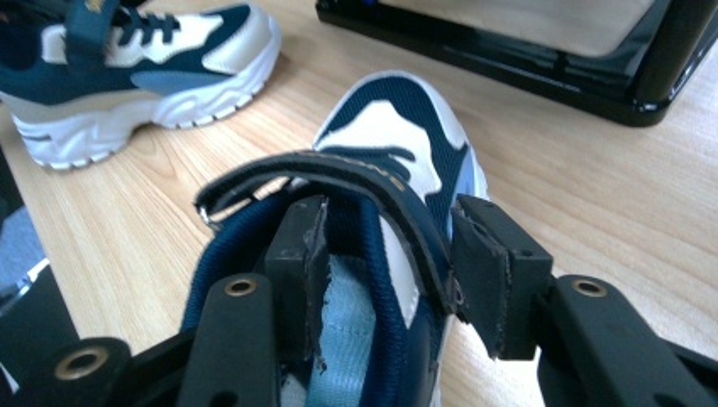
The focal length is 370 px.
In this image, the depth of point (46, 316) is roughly 31.4 cm.
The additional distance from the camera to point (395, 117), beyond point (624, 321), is 11.0 cm.
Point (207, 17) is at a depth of 27.5 cm.
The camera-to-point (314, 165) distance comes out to 8.7 cm.
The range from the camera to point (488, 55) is 23.2 cm.
